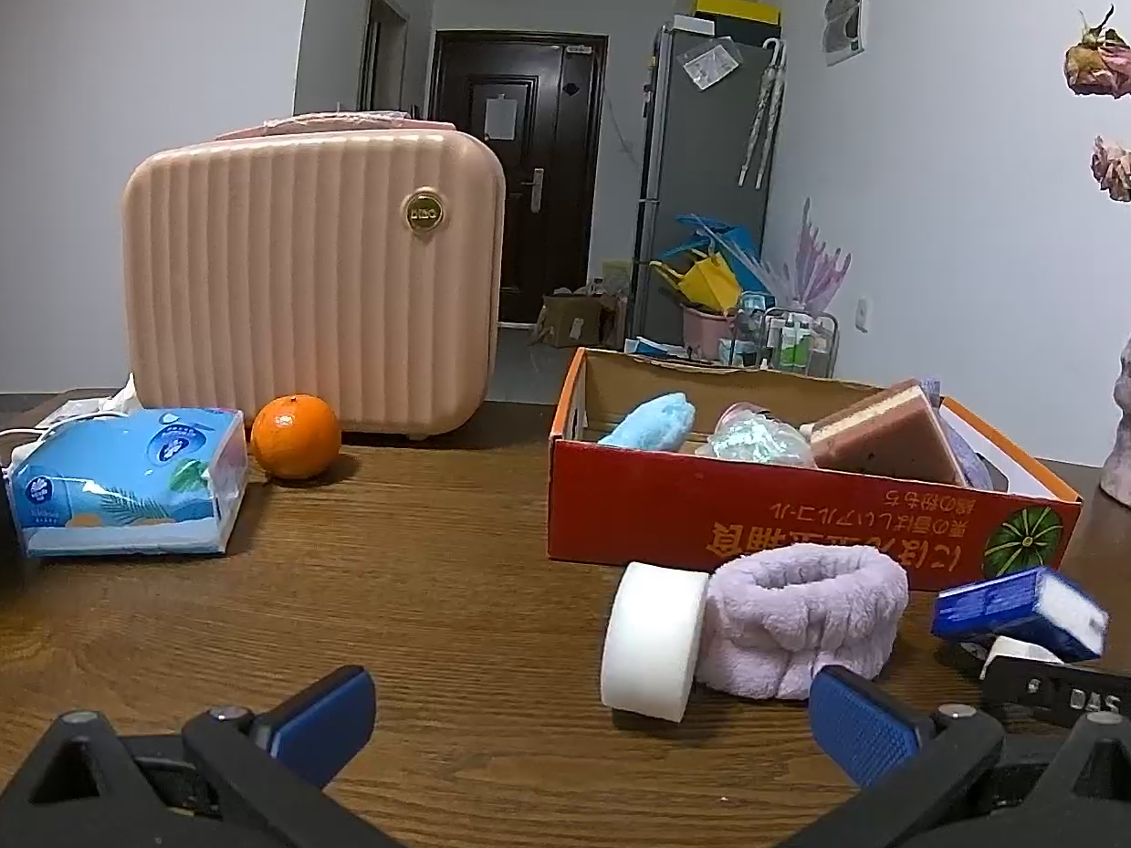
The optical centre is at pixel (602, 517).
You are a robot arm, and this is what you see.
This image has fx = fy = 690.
Measured from the camera, what are the coordinates of the white round foam sponge along x right, y down, z forward? Please use mm.
[20, 50, 233]
Tell me the coordinates of the blue tissue pack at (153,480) in the camera's frame of reference, where the axes are x right, y down, z forward, in mm.
[-236, -13, 310]
